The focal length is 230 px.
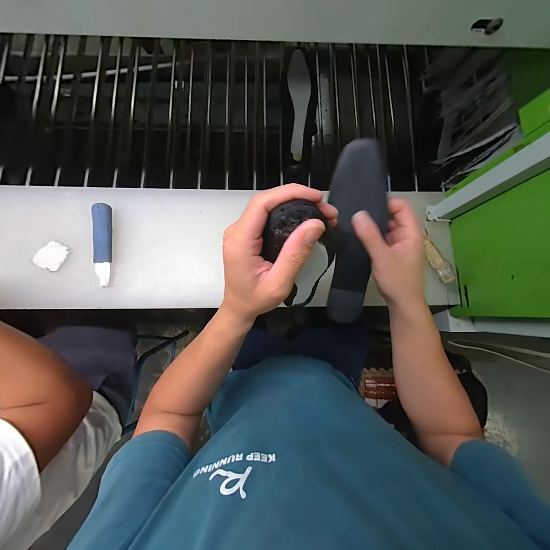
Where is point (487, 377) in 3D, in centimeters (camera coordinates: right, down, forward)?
(125.9, 60.4, 136.7)

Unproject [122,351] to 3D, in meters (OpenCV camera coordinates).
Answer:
(-0.387, 0.195, 0.587)

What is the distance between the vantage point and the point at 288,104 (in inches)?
20.08

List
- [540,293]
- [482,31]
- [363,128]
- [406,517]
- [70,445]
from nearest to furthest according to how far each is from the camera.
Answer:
[406,517]
[482,31]
[540,293]
[70,445]
[363,128]

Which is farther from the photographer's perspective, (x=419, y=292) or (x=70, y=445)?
(x=70, y=445)

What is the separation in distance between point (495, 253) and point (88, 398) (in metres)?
0.734

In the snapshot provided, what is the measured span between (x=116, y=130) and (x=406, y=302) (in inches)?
26.73

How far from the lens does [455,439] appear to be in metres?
0.314

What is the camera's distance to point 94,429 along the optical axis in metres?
0.488

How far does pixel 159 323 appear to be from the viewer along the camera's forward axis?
1.088 meters

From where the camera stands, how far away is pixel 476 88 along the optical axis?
425 mm

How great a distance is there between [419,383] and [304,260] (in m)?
0.279

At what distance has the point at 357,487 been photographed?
0.215 metres

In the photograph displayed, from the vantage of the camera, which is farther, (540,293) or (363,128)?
(363,128)

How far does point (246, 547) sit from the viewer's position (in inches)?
6.88

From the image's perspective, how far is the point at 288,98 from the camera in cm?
50.7

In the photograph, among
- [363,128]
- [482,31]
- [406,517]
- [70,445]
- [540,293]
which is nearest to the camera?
[406,517]

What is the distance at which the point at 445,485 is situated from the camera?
22.9cm

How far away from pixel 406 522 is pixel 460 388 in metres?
0.216

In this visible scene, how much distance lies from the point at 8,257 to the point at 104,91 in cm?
41.8

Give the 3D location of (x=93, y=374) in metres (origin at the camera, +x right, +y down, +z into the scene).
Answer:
(-0.408, 0.223, 0.518)

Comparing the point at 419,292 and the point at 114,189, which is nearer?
the point at 419,292

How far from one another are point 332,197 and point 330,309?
17.3 cm
